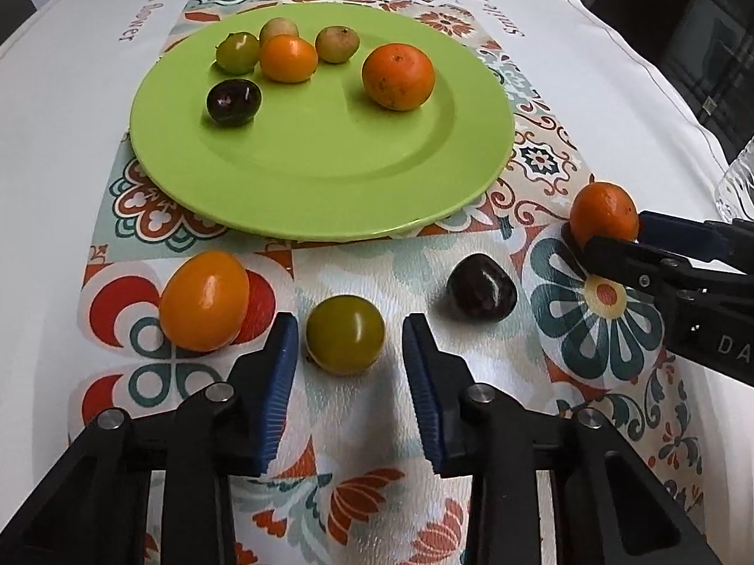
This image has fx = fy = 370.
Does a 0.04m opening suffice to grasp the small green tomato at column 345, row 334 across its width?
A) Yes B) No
A
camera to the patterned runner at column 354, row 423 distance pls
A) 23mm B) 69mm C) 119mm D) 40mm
C
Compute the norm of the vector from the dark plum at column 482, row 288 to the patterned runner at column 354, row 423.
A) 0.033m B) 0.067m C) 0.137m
B
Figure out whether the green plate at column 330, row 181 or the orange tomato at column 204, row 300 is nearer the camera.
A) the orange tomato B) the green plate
A
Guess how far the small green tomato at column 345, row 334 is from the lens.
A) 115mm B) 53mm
A
